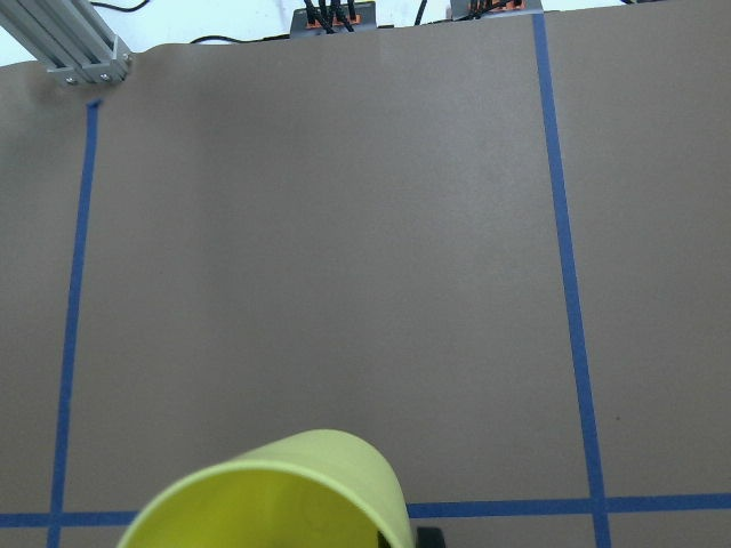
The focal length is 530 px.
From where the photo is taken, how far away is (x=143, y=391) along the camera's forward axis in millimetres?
407

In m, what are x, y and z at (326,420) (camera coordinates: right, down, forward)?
(-0.029, 0.110, 0.391)

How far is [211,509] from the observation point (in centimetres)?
14.2

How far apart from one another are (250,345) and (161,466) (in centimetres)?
10.9

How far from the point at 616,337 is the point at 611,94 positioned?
202mm

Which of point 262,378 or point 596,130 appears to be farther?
point 596,130

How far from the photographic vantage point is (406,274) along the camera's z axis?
41.2cm

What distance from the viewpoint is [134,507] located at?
1.266ft

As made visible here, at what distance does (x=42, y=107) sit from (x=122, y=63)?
0.278ft

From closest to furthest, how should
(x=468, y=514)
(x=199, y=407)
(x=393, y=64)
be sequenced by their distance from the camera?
(x=468, y=514)
(x=199, y=407)
(x=393, y=64)

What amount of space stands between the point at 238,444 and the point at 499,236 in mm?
254

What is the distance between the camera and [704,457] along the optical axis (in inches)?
14.21

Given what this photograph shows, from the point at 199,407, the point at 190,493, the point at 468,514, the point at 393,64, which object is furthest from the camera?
the point at 393,64

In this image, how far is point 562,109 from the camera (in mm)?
435

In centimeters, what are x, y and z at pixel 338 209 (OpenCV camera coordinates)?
(-2.2, -5.1, 43.0)

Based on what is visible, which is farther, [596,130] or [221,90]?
[221,90]

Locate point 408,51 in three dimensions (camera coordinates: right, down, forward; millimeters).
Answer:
(37, -193, 461)

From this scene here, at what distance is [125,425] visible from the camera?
40.1 centimetres

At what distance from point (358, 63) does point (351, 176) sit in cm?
10.7

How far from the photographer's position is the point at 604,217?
16.11 inches

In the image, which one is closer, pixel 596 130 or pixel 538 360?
pixel 538 360

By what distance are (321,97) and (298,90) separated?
22 millimetres

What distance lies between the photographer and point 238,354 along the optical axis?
0.408 metres
